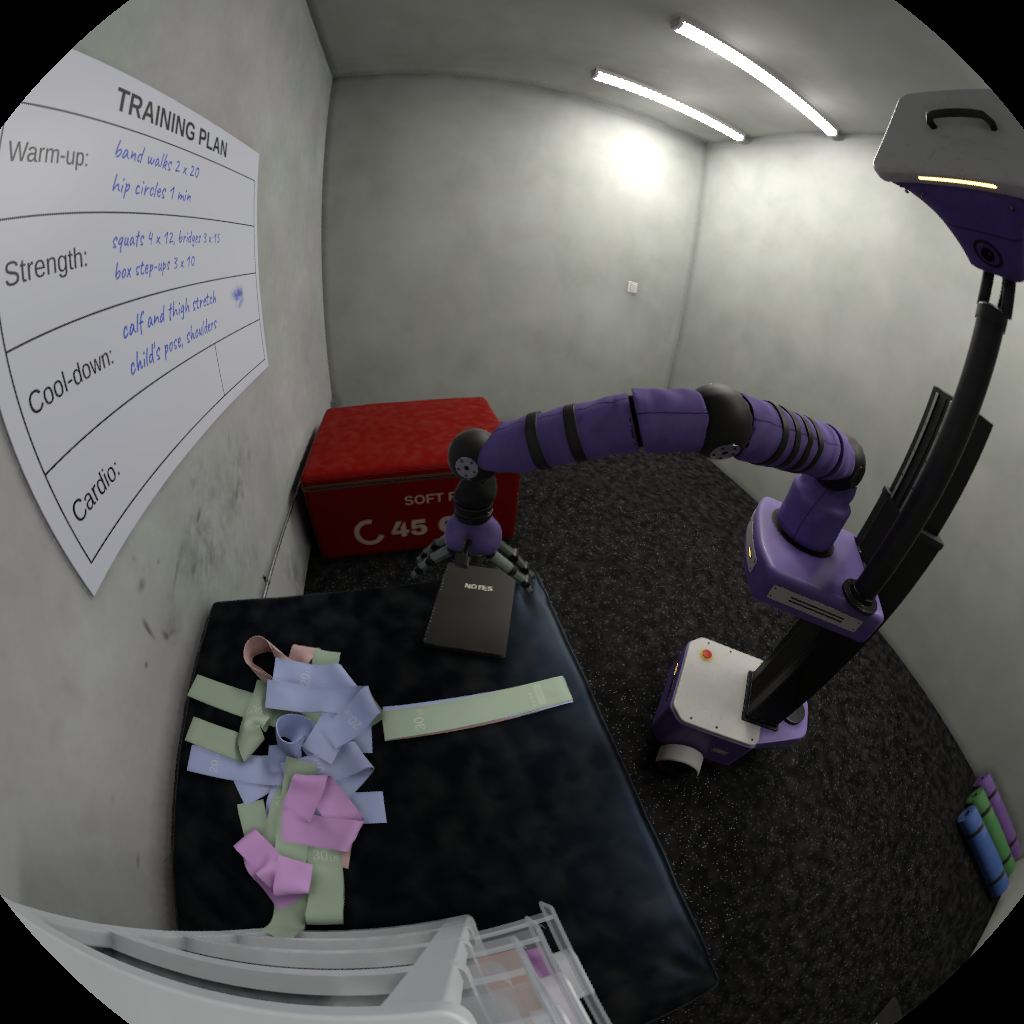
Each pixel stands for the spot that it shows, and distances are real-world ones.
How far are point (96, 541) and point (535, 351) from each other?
8.973 ft

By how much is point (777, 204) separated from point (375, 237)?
2611 mm

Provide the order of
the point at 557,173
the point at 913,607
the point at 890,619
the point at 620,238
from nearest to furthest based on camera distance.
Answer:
the point at 913,607 < the point at 890,619 < the point at 557,173 < the point at 620,238

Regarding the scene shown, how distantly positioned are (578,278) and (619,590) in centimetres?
214.5

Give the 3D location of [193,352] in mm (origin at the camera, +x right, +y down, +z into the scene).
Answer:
(-726, -363, 613)

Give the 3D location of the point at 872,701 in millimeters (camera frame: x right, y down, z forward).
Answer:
(1644, 864, 1049)

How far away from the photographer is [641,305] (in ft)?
8.527

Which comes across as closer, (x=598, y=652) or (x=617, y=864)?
(x=617, y=864)

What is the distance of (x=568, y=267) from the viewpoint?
2.306 meters

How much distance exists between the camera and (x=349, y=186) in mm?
1607

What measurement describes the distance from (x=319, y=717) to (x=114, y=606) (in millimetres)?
383

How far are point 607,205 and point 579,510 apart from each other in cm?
217.2

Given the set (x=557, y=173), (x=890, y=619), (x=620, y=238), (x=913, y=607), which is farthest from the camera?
(x=620, y=238)

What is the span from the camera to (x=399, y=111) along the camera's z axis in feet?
4.456

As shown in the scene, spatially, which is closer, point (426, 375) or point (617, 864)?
point (617, 864)

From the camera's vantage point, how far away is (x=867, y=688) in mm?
1109

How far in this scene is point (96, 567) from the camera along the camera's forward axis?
12.49 inches

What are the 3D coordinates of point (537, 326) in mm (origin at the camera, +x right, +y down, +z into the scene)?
(182, -1325, 2533)

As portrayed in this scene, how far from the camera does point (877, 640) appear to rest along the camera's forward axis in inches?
52.04

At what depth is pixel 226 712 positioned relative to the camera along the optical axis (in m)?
0.473

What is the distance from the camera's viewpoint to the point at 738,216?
1836 millimetres

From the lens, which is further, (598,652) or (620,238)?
(620,238)

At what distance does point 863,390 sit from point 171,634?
282.3 cm
